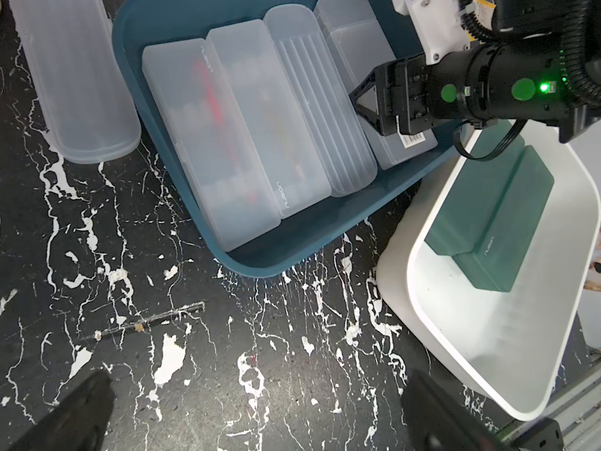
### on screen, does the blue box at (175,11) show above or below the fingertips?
In the picture, the blue box at (175,11) is above the fingertips.

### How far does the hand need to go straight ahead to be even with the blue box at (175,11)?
0.266 metres from the fingertips.

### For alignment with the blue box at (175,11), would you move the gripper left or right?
That's left.

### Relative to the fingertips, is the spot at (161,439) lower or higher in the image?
In the image, the spot at (161,439) appears lower than the fingertips.

